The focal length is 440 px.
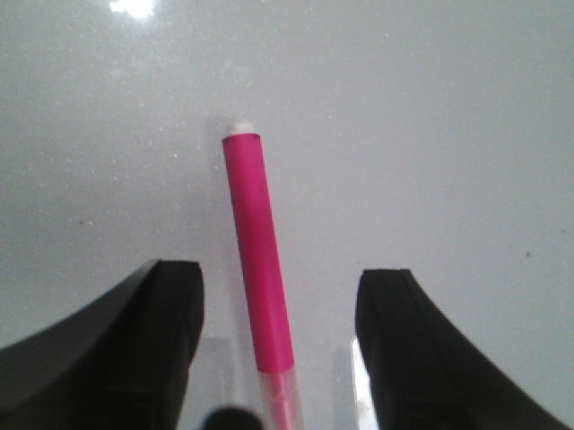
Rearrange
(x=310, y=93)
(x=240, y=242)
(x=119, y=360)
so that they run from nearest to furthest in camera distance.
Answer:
(x=119, y=360)
(x=240, y=242)
(x=310, y=93)

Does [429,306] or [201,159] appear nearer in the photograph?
[429,306]

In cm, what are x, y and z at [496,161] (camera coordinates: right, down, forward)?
(9.8, -1.6, 20.7)

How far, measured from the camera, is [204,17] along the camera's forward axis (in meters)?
0.189

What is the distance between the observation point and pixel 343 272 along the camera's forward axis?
19.1 centimetres

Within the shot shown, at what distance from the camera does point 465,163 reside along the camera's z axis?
20.5cm

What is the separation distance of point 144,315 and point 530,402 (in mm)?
72

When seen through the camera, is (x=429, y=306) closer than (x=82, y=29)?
Yes

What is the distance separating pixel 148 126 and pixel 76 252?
5.7 centimetres

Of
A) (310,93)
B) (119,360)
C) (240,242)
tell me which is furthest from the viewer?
(310,93)

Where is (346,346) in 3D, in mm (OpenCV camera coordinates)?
(25, 65, 189)

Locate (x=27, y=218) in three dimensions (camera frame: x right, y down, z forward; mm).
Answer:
(-101, 9, 172)

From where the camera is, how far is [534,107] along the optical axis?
0.698 ft

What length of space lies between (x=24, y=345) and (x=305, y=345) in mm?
128

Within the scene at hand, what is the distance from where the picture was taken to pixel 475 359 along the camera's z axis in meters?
0.080

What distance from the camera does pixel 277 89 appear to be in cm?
19.2

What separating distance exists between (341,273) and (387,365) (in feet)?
0.357

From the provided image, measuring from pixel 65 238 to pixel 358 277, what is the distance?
0.121m

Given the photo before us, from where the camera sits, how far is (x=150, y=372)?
0.257 ft

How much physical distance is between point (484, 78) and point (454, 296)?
0.103m

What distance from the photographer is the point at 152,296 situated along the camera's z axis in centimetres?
9.9

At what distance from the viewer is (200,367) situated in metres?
0.178

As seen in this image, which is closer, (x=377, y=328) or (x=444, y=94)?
(x=377, y=328)
